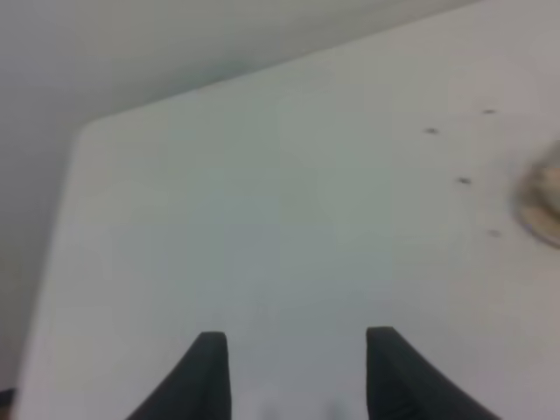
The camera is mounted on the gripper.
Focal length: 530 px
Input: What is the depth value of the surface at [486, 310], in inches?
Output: 14.3 inches.
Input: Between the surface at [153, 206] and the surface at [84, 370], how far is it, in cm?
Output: 16.7 centimeters.
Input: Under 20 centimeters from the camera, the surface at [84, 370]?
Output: No.
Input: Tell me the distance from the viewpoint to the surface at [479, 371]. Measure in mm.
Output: 337 millimeters.
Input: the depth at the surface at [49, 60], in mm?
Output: 648 millimeters.
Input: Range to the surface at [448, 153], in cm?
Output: 47.1 centimeters.
